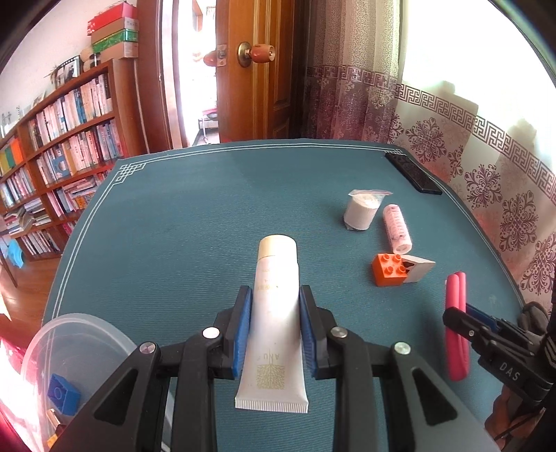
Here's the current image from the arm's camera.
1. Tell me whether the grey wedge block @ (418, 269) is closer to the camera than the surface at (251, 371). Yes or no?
no
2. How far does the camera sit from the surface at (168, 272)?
0.209 m
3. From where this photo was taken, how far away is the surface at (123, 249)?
0.227 m
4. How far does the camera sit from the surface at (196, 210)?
0.280 m
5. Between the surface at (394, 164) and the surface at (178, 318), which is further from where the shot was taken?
the surface at (394, 164)
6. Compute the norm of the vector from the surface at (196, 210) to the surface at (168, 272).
0.104 m
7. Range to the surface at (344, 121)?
0.537 m
